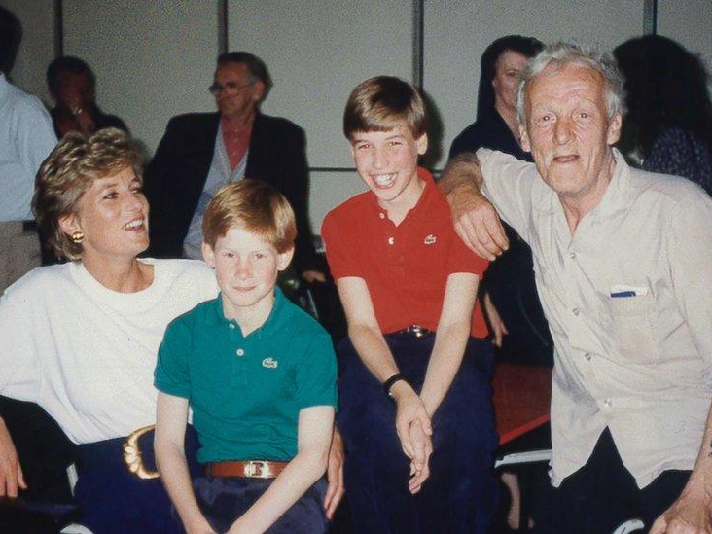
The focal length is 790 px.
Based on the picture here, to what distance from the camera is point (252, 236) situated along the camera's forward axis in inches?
70.5

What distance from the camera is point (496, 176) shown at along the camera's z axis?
2.21 metres

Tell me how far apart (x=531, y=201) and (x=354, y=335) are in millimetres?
576

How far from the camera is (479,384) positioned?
1980mm

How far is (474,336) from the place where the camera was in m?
2.13

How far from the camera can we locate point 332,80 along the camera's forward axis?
17.4ft

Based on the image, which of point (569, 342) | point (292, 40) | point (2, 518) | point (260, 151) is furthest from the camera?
point (292, 40)

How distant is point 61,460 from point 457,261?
1093 mm

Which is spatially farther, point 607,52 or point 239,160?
point 239,160

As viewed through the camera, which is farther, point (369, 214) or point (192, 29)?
point (192, 29)

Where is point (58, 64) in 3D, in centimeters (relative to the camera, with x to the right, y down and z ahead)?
(-207, -141, 557)

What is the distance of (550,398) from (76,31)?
5222 mm

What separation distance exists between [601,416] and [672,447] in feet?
0.56

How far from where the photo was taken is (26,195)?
3722mm

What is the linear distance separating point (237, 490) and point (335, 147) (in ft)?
12.5

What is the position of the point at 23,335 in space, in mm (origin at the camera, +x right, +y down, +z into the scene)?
(-805, 165, 1936)

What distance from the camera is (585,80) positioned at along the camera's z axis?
1.78 metres

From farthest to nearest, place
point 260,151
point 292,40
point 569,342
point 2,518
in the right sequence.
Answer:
point 292,40, point 260,151, point 569,342, point 2,518

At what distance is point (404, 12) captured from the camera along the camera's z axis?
502cm

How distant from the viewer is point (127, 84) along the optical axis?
603 cm

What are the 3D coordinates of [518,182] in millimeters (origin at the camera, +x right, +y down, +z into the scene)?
(438, -228, 2123)

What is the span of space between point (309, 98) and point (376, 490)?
3.86 meters

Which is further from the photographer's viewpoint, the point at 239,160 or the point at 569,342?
the point at 239,160
